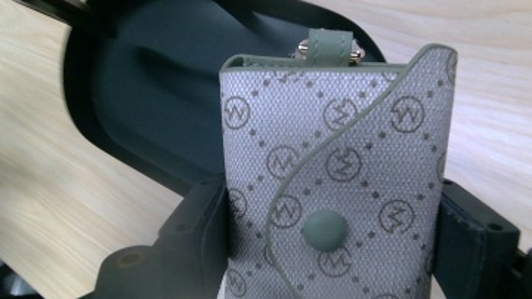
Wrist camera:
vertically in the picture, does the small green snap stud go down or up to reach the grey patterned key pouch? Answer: Up
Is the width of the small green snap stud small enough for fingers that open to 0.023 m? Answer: Yes
